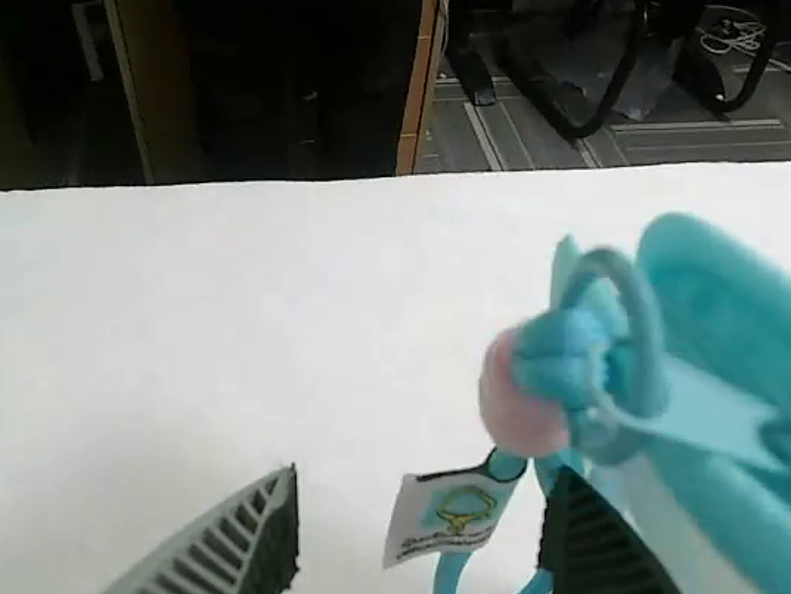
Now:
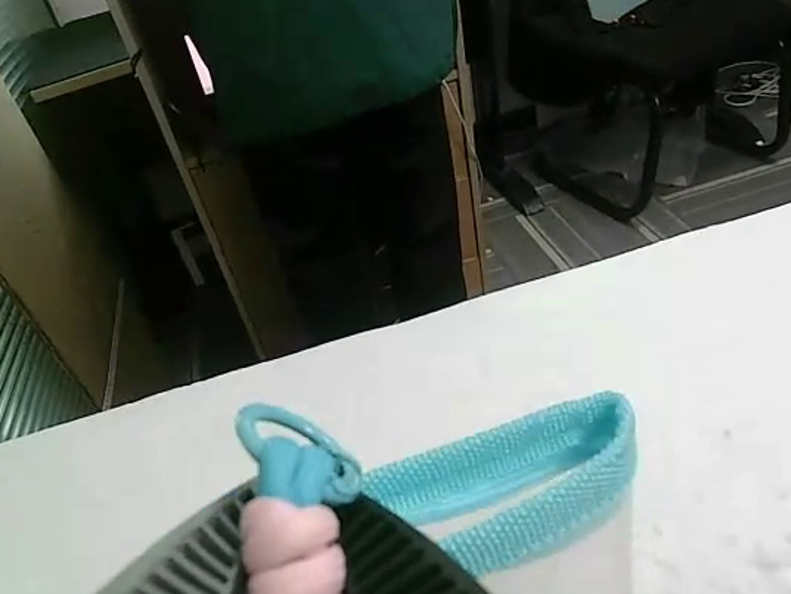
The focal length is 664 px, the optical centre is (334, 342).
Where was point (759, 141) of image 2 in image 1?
[720, 94]
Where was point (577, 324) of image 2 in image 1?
[545, 250]
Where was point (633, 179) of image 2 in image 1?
[592, 98]
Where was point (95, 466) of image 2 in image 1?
out of view
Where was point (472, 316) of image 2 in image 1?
[417, 205]
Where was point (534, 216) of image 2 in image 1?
[483, 108]
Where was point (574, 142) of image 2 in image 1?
[544, 39]
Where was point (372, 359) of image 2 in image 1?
[274, 228]
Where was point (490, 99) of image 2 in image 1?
out of view
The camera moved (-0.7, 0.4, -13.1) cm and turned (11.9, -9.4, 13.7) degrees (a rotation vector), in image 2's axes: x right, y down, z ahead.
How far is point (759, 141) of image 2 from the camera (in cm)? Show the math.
Same point in image 1: (720, 94)
Lens distortion: small
Without the rotation = (720, 94) rotated by (-11.9, 9.4, -13.7) degrees = (787, 125)
Shift in x = 787 - 759 = 28 px
Pixels from centre = 787 - 334 = 453 px
Depth = (focal length * move right - pixels from centre * move ahead) / shift = (664 * (-0.7) - 453 * (-13.1)) / 28 = (-464.8 - (-5934.3)) / 28 = 5469.5 / 28 = 195.3 cm
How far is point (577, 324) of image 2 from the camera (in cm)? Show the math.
Same point in image 1: (545, 250)
Lens distortion: small
Without the rotation = (545, 250) rotated by (-11.9, 9.4, -13.7) degrees = (654, 323)
Shift in x = 654 - 577 = 77 px
Pixels from centre = 654 - 334 = 320 px
Depth = (focal length * move right - pixels from centre * move ahead) / shift = (664 * (-0.7) - 320 * (-13.1)) / 77 = (-464.8 - (-4192)) / 77 = 3727.2 / 77 = 48.4 cm
